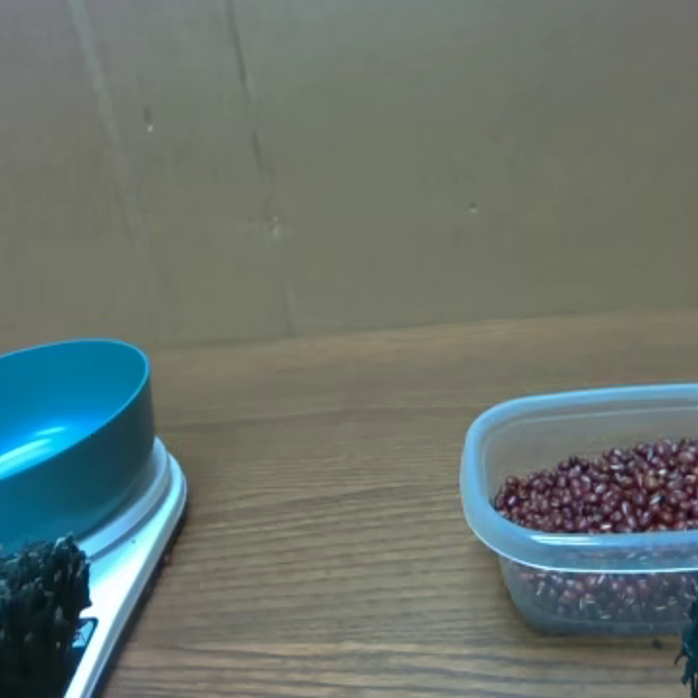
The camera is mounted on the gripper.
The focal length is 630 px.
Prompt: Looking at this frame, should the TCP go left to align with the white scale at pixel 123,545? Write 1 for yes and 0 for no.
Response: 1

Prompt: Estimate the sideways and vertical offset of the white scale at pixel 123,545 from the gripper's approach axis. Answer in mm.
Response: Left by 155 mm; down by 177 mm

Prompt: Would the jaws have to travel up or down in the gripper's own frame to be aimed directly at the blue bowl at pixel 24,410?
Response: Down

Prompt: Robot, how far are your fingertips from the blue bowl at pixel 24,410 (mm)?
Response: Approximately 413 mm

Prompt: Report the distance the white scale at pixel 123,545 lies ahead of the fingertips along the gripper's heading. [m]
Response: Approximately 0.201 m

